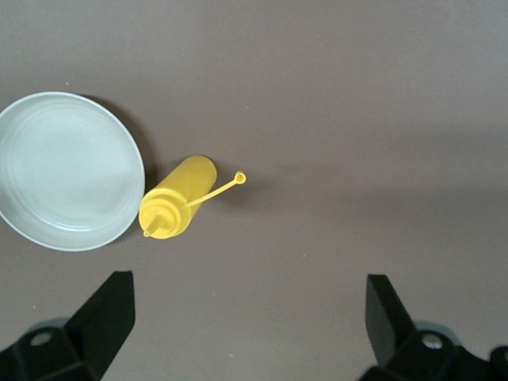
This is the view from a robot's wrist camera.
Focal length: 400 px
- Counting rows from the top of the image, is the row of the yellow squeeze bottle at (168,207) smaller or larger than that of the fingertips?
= smaller
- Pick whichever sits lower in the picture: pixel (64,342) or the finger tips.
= pixel (64,342)
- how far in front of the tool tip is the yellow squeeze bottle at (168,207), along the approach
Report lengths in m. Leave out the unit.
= 0.184
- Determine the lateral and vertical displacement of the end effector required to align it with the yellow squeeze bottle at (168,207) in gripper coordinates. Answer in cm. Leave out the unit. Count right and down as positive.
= (-8.5, 2.3)
